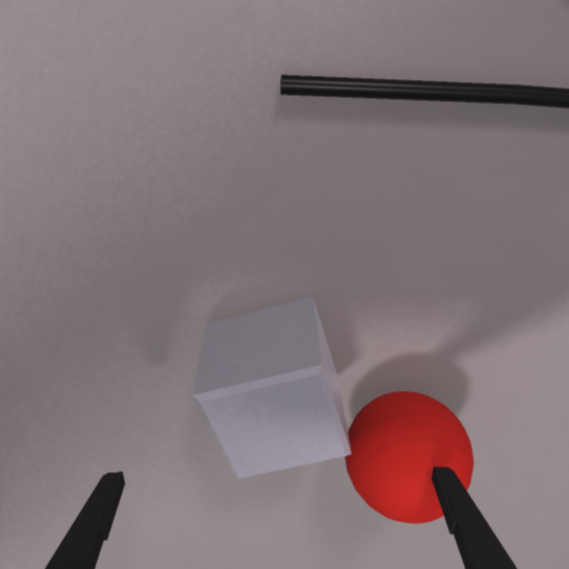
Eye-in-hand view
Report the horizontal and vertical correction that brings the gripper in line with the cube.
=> Move 0.1 cm to the left and 2.5 cm up to align with the cube.
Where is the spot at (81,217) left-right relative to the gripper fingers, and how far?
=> Probably 4.8 cm to the left.
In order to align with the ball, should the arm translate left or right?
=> right
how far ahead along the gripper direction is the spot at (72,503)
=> I'd say 3.6 cm.
